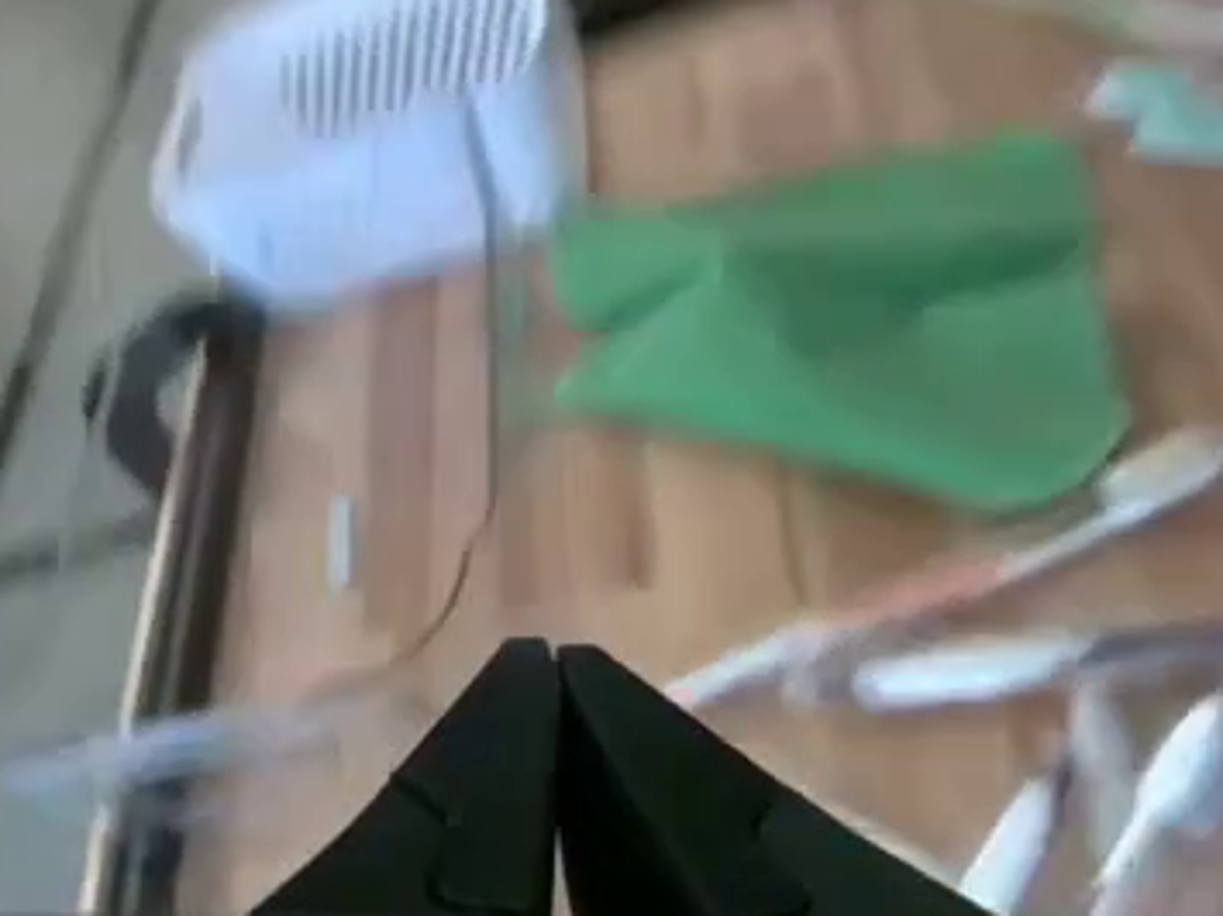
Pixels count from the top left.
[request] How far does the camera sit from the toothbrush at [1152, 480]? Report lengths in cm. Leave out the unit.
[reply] 31.8
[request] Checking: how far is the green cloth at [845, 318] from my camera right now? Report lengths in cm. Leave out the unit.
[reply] 38.4
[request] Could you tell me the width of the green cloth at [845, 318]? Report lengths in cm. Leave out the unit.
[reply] 19.3
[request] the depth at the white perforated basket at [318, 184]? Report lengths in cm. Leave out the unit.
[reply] 48.4
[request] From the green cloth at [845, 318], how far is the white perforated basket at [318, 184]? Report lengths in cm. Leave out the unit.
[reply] 23.1
